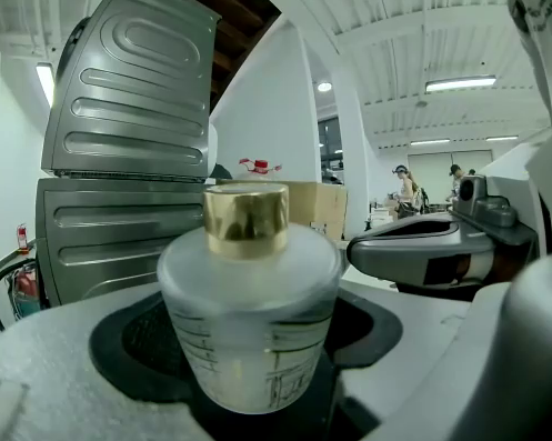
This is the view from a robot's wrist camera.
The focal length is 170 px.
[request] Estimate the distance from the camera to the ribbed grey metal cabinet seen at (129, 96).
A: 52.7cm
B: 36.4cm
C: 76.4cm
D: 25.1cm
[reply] D
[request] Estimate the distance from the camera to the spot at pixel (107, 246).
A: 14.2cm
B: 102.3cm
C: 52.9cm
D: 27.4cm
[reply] D
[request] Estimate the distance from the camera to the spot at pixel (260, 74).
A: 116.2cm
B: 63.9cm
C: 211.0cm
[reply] A
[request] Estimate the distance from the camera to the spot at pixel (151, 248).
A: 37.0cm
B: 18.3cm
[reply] A
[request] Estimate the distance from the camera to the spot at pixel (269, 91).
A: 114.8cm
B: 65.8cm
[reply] A
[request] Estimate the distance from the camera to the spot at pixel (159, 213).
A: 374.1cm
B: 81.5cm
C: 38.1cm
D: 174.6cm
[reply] C
